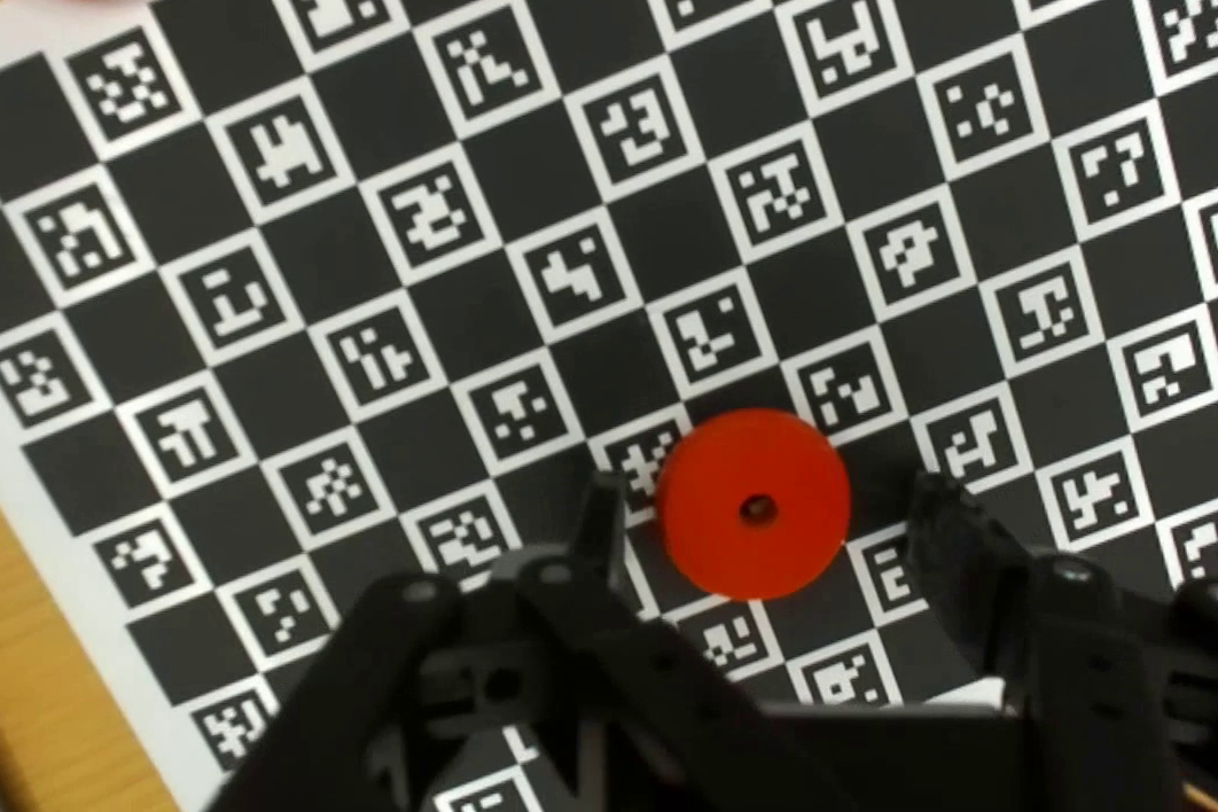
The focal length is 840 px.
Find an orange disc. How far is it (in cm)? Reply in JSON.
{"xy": [751, 486], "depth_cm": 15.6}
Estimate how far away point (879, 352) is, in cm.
16.1
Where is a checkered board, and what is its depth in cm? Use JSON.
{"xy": [349, 251], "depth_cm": 15.3}
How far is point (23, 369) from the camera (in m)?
0.156
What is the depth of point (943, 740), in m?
0.092
